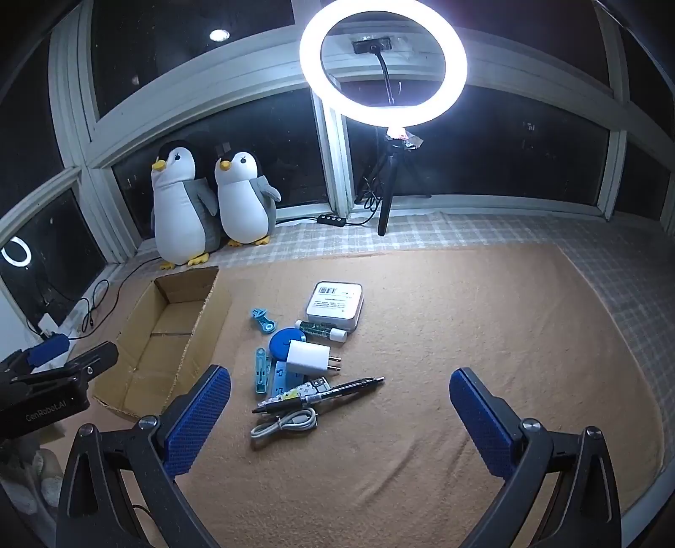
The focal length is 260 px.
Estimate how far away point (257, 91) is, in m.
0.396
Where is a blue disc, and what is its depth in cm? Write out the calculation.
Pixel: (279, 343)
Endpoints: (271, 355), (299, 329)
Apparent size = √((299 - 271)² + (355 - 329)²) = 38 px
True size ≈ 4.9 cm
Distance from the camera = focal length × true size / apparent size = 260 × 4.9 / 38 = 33.5 cm
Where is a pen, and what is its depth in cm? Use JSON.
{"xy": [352, 387], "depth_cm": 26.8}
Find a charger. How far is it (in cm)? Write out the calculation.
Pixel: (308, 358)
Endpoints: (311, 376), (317, 344)
Apparent size = √((317 - 311)² + (376 - 344)²) = 33 px
True size ≈ 3.8 cm
Distance from the camera = focal length × true size / apparent size = 260 × 3.8 / 33 = 29.9 cm
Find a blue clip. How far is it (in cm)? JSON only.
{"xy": [263, 362], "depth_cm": 29.5}
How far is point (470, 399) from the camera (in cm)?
8.7
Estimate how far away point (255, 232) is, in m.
0.530
